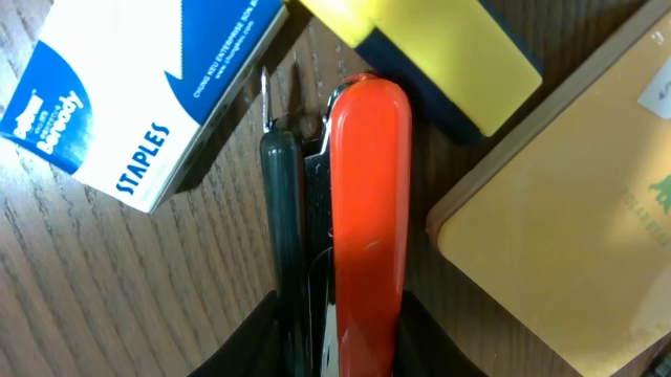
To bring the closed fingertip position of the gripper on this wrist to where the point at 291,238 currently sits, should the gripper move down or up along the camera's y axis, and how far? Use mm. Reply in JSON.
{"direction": "up", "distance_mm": 23}

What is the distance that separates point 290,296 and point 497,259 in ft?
0.17

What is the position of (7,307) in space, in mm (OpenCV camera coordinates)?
(-88, 32, 90)

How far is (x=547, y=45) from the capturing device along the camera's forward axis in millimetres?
80

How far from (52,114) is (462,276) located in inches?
4.15

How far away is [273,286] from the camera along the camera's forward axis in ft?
0.31

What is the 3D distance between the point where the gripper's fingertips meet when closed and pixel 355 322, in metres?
0.02

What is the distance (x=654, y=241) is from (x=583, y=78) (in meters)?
0.05

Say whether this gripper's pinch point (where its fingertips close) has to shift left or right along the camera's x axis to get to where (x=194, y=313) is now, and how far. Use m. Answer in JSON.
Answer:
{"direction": "left", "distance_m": 0.040}

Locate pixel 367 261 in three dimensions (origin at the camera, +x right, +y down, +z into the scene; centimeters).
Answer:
(0.6, 1.5, 7.0)

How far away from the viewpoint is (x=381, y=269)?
71mm

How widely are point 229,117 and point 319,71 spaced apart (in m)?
0.02

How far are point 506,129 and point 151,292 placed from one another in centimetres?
10.3

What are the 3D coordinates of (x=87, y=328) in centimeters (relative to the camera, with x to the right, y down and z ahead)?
(-7.0, 3.9, 9.4)

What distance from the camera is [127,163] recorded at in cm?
6.6

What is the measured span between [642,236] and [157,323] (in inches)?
5.25

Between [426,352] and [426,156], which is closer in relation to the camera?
[426,352]

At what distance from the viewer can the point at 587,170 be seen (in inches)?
3.18

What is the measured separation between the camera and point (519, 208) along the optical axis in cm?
8.3

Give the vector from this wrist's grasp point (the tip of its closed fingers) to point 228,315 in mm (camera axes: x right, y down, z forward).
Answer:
(-31, 3, 2)

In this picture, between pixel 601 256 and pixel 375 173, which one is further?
pixel 601 256

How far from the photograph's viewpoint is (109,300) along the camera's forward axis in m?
0.09

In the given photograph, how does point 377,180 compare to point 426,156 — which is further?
point 426,156

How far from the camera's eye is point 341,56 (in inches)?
3.00

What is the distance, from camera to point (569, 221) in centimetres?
8.5
